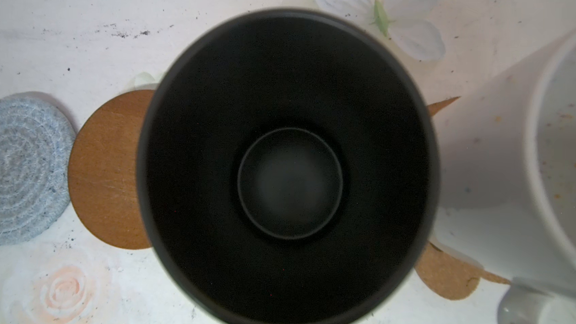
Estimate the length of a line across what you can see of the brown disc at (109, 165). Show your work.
Actual size: about 9.9 cm
Edge pixels: (107, 243), (111, 99)
Apparent size = sqrt((111 - 107)^2 + (243 - 99)^2) = 144 px
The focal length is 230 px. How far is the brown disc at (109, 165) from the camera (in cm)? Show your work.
Distance = focal length * actual size / apparent size = 230 * 9.9 / 144 = 15.8 cm
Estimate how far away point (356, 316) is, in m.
0.05
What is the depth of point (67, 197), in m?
0.17
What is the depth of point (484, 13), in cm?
17.5
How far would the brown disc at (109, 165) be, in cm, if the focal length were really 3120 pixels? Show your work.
Distance = focal length * actual size / apparent size = 3120 * 9.9 / 144 = 214.5 cm
